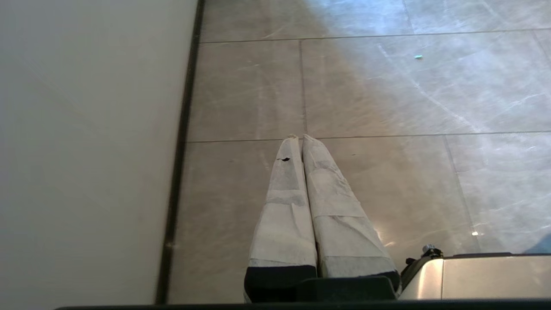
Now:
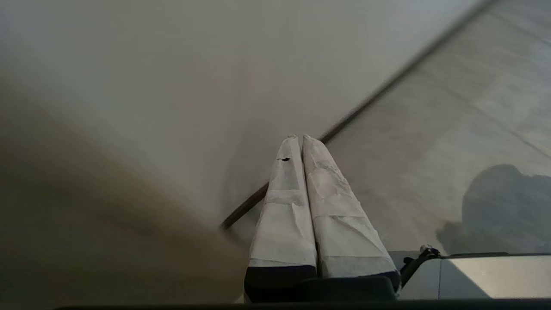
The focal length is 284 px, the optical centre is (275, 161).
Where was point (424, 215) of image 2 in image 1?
[407, 222]
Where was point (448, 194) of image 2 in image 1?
[430, 198]
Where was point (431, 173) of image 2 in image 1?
[413, 178]
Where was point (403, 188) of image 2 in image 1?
[385, 195]
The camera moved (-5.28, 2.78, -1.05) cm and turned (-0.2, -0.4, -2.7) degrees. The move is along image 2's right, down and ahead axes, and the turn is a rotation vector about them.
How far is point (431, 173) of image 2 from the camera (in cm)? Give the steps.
Same point in image 1: (413, 178)
Lens distortion: small
Corrected for the turn = (413, 178) rotated by (0.2, 0.4, 2.7) degrees = (414, 184)
Parallax in x = 414 - 431 = -17 px
Pixels from centre = 414 - 275 = 139 px
Depth = (focal length * move right - pixels from centre * move ahead) / parallax = (284 * (-5.28) - 139 * (-1.05)) / (-17) = (-1499.52 - (-145.95)) / (-17) = -1353.57 / (-17) = 79.6 cm
